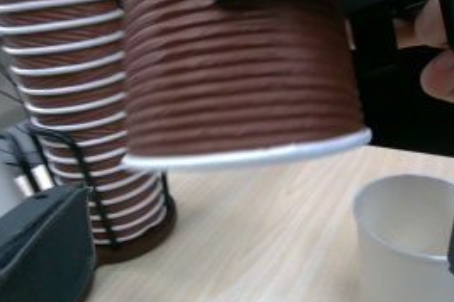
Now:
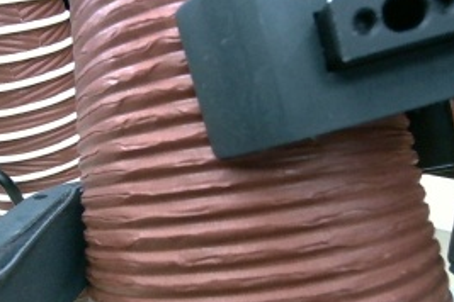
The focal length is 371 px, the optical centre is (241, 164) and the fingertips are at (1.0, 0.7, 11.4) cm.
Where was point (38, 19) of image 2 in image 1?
[101, 14]
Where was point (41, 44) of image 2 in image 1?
[102, 34]
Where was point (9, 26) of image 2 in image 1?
[80, 19]
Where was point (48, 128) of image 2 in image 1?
[105, 102]
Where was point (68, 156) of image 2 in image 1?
[119, 127]
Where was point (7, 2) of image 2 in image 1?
[80, 1]
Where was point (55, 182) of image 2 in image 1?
[109, 148]
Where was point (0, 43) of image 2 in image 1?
[73, 33]
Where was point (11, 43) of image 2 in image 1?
[81, 33]
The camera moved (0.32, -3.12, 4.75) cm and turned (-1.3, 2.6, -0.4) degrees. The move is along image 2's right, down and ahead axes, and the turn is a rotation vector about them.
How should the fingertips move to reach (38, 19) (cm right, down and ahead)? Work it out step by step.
Match in image 1: (101, 14)
Lens distortion: small
Without the rotation = (101, 14) rotated by (1.3, -2.6, 0.4) degrees = (81, 0)
Parallax in x = 81 − 38 = 43 px
Pixels from centre = 81 − 241 = -160 px
Depth = (focal length × move right − pixels from centre × move ahead) / parallax = (371 × 0.32 − (-160) × 4.75) / 43 = (118.72 − (-760)) / 43 = 878.72 / 43 = 20.4 cm
Right of the camera ≈ -11.3 cm
Down from the camera ≈ -8.1 cm
From the fingertips = (right, down, depth) − fingertips = (-11.3, -8.1, 20.4) − (1.0, 0.7, 11.4) = (-12.3, -8.8, 9.0) cm
Between the fingers? no
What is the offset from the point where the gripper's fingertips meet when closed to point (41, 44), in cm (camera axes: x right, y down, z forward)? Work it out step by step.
Match in image 1: (102, 34)
Lens distortion: small
Without the rotation = (102, 34) rotated by (1.3, -2.6, 0.4) degrees = (82, 21)
Parallax in x = 82 − 41 = 41 px
Pixels from centre = 82 − 241 = -159 px
Depth = (focal length × move right − pixels from centre × move ahead) / parallax = (371 × 0.32 − (-159) × 4.75) / 41 = (118.72 − (-755.25)) / 41 = 873.97 / 41 = 21.3 cm
Right of the camera ≈ -11.6 cm
Down from the camera ≈ -7.0 cm
From the fingertips = (right, down, depth) − fingertips = (-11.6, -7.0, 21.3) − (1.0, 0.7, 11.4) = (-12.6, -7.7, 9.9) cm
Between the fingers? no
